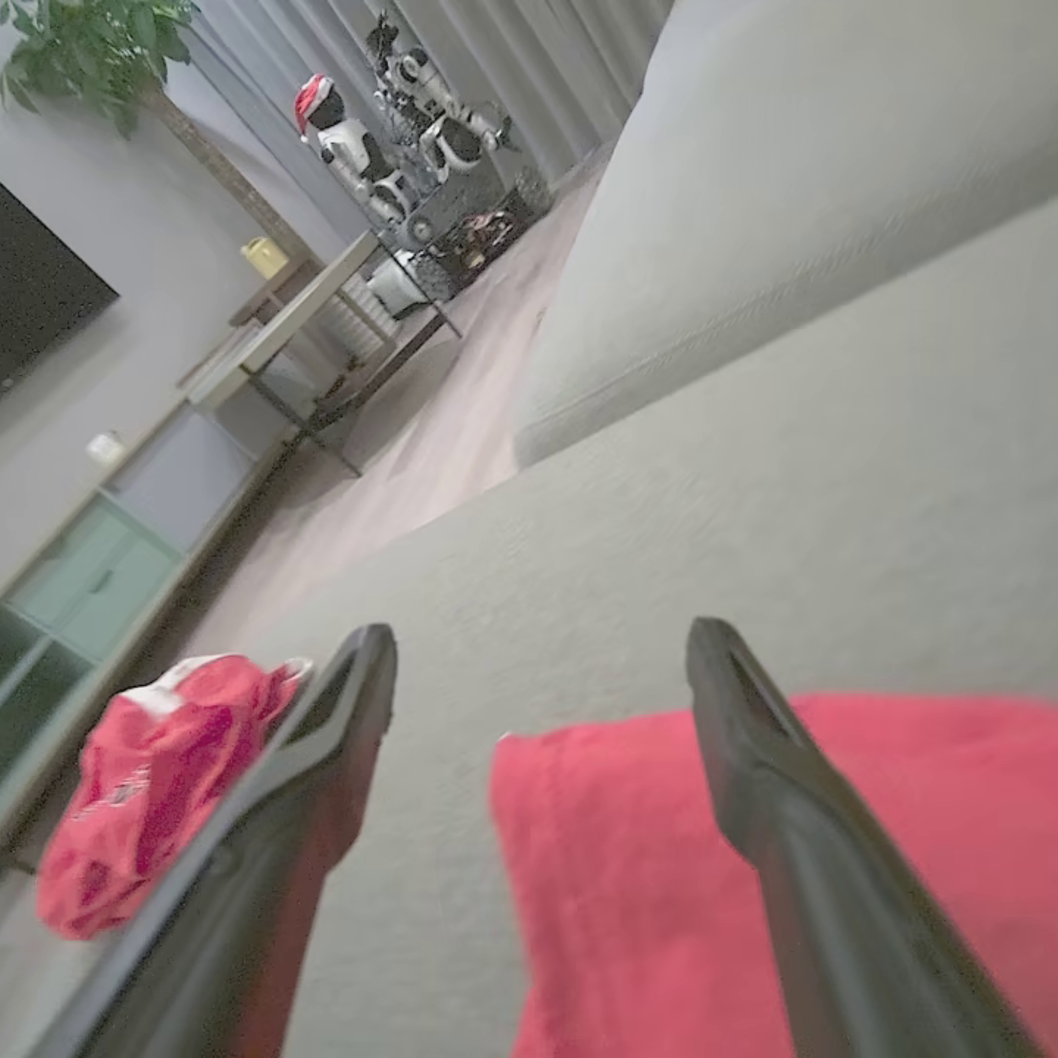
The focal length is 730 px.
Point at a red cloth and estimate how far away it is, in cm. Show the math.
Location: (160, 766)
Endpoints: (38, 914), (241, 657)
Size in pixels = √((241 - 38)² + (914 - 657)²) = 328 px
Physical size ≈ 19.0 cm
Distance = focal length × physical size / size in pixels = 730 × 19.0 / 328 = 42.3 cm
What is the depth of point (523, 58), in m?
3.143
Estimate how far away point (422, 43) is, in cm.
313.5
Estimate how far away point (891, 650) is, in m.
0.187
